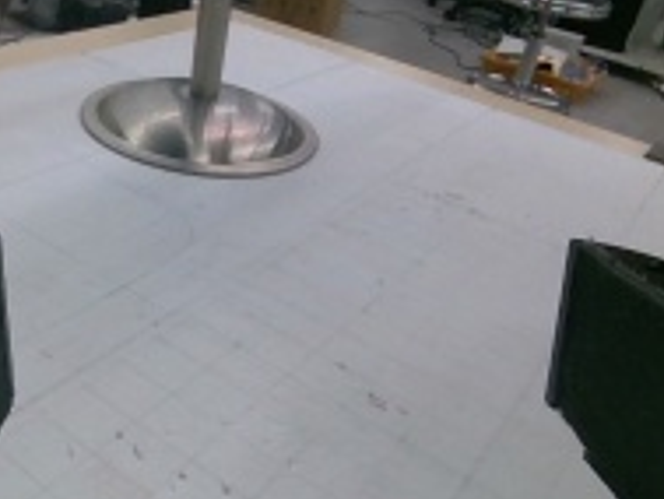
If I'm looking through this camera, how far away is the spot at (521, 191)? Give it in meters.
0.488
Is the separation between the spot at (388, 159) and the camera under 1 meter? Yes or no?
yes
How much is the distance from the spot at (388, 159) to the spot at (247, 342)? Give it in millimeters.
223
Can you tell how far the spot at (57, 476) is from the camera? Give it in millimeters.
222
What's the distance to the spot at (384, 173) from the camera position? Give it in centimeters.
46.8
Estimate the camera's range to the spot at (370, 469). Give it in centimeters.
25.7
